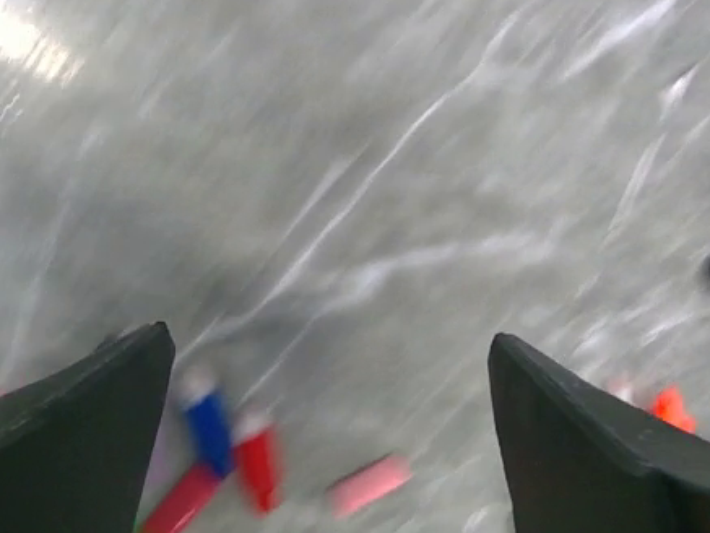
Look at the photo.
How far away from the viewer does the spot at [367, 429] sit? [cm] Number only.
Answer: 26.2
So is the spot at [59, 296] further from the camera than 10 centimetres, would you say? Yes or no?
Answer: Yes.
Between the spot at [421, 60] and the spot at [129, 200], which is at greater depth?
Answer: spot at [421, 60]
What is the true 3D distance from the spot at [138, 192] to the spot at [421, 60]? [cm] Number only.
Answer: 11.6
Estimate how far the spot at [355, 197] lies from the spot at [129, 200] in the physical scene. [cm] Number only.
Answer: 8.1
Quick one: depth of the spot at [355, 197]? [cm] Number only.
Answer: 24.0
